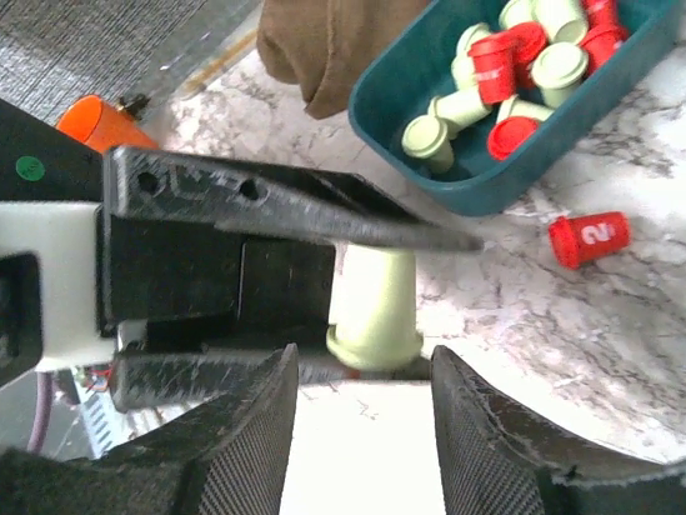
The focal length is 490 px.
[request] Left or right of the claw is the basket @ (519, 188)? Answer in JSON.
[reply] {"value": "right"}
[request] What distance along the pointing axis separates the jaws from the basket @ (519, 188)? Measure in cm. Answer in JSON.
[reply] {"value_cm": 20.6}
